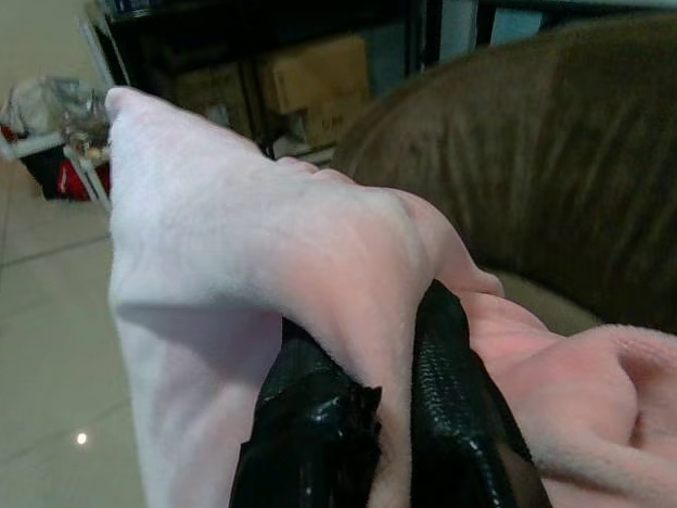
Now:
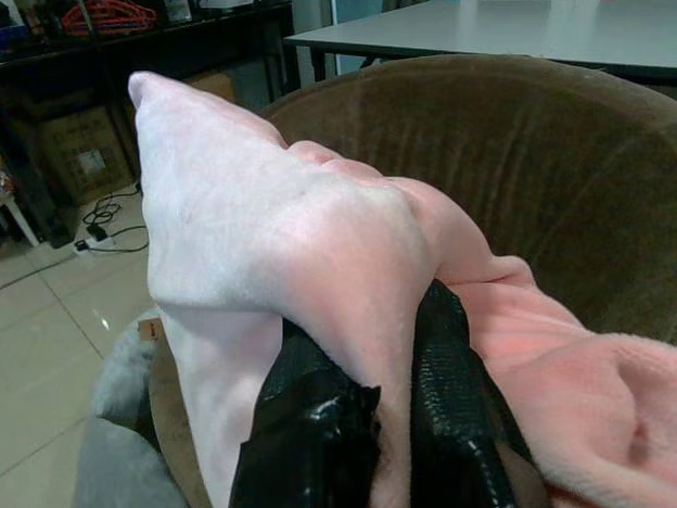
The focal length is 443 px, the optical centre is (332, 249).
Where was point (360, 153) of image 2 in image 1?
[542, 139]
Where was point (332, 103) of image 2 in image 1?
[515, 71]
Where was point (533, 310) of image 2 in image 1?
moved
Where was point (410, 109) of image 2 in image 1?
[632, 85]
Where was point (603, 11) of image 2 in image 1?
out of view
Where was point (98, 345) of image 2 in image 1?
hidden
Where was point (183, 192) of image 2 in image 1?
moved
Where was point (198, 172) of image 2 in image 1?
moved
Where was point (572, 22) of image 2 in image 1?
out of view
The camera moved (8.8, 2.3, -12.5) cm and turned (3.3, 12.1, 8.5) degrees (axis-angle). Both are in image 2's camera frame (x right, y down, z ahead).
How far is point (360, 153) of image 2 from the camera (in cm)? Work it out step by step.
Match in image 1: (542, 139)
Lens distortion: small
With the camera's turn undone = (542, 139) rotated by (-3.3, -12.1, -8.5) degrees = (420, 152)
Parallax in x = 420 - 360 = 60 px
Pixels from centre = 420 - 332 = 88 px
Depth = (focal length * move right - pixels from centre * move ahead) / parallax = (443 * 8.8 - 88 * (-12.5)) / 60 = (3898.4 - (-1100)) / 60 = 4998.4 / 60 = 83.3 cm
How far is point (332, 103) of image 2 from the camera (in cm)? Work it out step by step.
Match in image 1: (515, 71)
Lens distortion: small
With the camera's turn undone = (515, 71) rotated by (-3.3, -12.1, -8.5) degrees = (387, 92)
Parallax in x = 387 - 332 = 55 px
Pixels from centre = 387 - 332 = 55 px
Depth = (focal length * move right - pixels from centre * move ahead) / parallax = (443 * 8.8 - 55 * (-12.5)) / 55 = (3898.4 - (-687.5)) / 55 = 4585.9 / 55 = 83.4 cm
